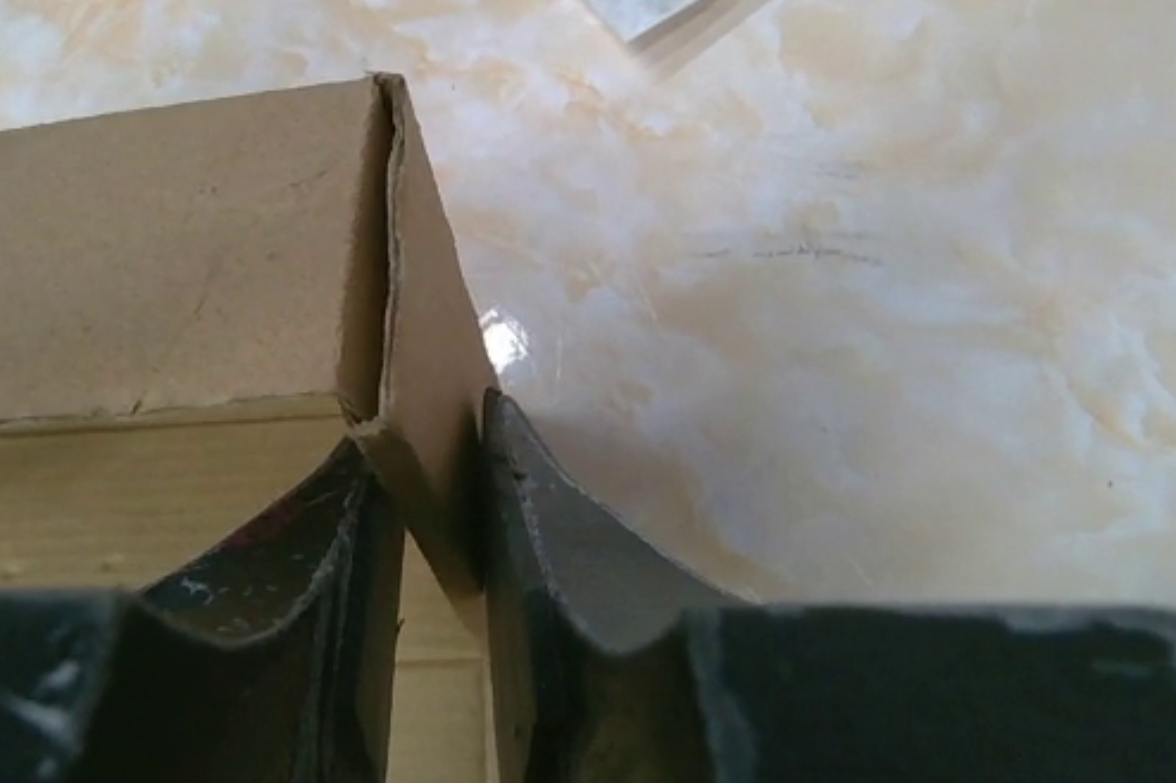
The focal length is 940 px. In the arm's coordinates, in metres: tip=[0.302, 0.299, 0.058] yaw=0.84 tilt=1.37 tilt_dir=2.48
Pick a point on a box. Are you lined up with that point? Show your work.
Box: pixel (44, 353)
Spot straight below the gripper: (445, 415)
Error right in the image: about -0.026 m
Error up in the image: about -0.010 m (measured in the arm's xy plane; from this camera angle, the point appears above the landing spot)
Image right, in the arm's axes = (cos(yaw), sin(yaw)) = (cos(0.84), sin(0.84)) = (0.667, 0.745)
Image up, in the arm's axes = (-sin(yaw), cos(yaw)) = (-0.745, 0.667)
Move = error right * image right + error up * image up = -0.026 * (0.667, 0.745) + (-0.010) * (-0.745, 0.667) = (-0.010, -0.026) m
New position = tip + move = (0.302, 0.299) + (-0.010, -0.026) = (0.292, 0.273) m
Length of the move = sqrt((-0.010)^2 + (-0.026)^2) = 0.028 m
Lined up (within 0.02 m)? 0.028 >= 0.02, so no
